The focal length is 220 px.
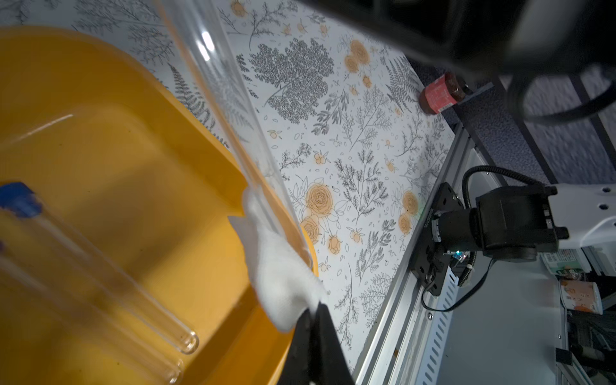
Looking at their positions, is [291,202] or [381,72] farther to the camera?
[381,72]

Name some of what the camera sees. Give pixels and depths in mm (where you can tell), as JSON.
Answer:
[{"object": "white cloth", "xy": [280, 273]}, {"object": "red-labelled jar", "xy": [440, 93], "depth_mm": 417}, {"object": "clear test tube", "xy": [229, 109]}]

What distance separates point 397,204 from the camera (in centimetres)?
34.8

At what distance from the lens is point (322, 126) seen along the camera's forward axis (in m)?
0.30

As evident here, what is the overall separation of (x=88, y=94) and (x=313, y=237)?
0.23 m

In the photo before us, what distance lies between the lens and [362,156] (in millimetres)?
332

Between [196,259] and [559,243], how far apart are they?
388 millimetres

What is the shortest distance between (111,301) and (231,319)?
0.09 m

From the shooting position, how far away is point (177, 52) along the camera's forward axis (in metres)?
0.23

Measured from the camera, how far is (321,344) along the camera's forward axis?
0.07 meters

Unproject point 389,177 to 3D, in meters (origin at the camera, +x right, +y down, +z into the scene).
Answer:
(0.127, -0.021, 0.352)

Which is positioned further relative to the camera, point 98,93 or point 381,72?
point 381,72

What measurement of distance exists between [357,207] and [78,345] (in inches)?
11.12

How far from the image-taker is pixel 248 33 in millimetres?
276

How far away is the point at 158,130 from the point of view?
0.600ft

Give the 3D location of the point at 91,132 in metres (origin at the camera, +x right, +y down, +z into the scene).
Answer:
(-0.175, -0.043, 0.172)

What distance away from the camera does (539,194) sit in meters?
0.26

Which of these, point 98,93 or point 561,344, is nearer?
point 98,93
